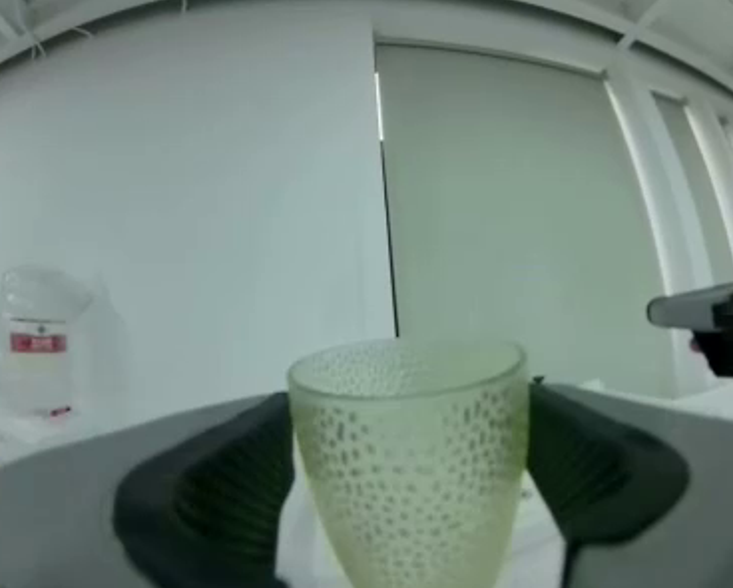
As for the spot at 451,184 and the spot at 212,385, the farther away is the spot at 451,184.
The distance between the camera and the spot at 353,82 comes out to 99 cm.
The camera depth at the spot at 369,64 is 100 cm.
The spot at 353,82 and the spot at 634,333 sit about 168 cm from each other.
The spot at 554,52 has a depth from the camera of 117 cm.
